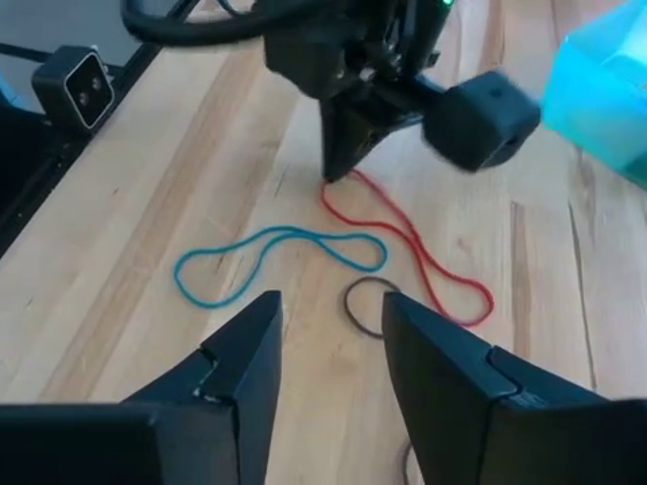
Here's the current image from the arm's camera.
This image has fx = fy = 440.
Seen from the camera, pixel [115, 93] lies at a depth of 35 cm.
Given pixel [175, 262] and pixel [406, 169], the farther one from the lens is pixel [406, 169].
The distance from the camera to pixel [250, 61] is 40 cm.
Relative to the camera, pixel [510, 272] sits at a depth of 29 cm.
